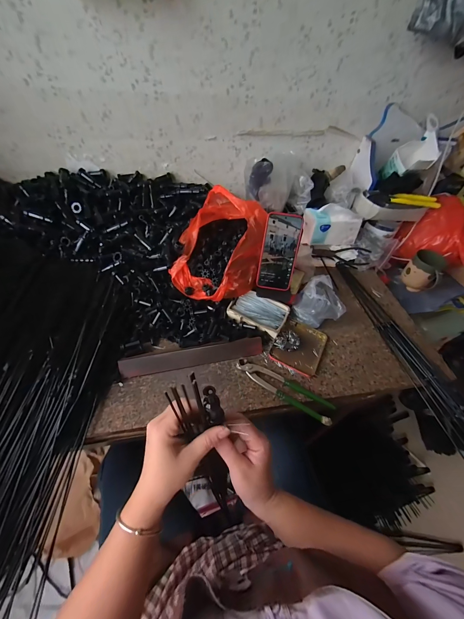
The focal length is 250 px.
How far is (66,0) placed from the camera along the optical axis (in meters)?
0.475

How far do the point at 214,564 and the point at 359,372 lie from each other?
0.412 meters

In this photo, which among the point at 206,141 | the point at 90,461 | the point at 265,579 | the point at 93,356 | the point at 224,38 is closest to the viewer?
the point at 265,579

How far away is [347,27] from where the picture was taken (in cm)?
57.6

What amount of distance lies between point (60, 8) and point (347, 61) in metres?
0.626

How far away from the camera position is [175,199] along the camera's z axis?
74.3cm

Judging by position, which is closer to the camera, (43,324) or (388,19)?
(43,324)

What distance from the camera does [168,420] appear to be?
0.958 ft

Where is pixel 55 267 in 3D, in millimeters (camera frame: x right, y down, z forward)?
(-378, -89, 544)

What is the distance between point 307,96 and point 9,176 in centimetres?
82.1

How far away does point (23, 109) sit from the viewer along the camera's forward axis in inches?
23.25

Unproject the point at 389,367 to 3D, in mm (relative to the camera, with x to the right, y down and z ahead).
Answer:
(339, 126, 548)

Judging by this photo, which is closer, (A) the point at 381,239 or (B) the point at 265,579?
(B) the point at 265,579

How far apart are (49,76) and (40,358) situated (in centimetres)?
60.6

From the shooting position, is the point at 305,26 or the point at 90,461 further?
the point at 90,461

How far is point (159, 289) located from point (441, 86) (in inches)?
36.88

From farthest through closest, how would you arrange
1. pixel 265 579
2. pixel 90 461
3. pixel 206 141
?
pixel 90 461, pixel 206 141, pixel 265 579

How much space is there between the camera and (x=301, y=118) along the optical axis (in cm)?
70.0

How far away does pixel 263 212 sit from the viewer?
0.582m

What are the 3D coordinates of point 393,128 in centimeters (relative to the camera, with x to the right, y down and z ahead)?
(46.7, -52.4, 73.7)

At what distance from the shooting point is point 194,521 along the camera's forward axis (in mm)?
527

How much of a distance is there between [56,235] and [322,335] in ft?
2.235

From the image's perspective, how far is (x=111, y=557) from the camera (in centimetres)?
27.1
